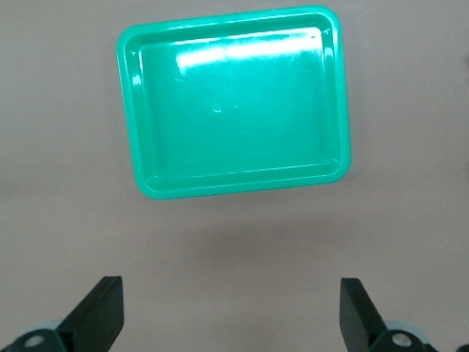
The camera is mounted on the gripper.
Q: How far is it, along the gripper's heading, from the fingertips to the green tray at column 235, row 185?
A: 395 millimeters
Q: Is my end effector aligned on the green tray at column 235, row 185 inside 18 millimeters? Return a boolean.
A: false
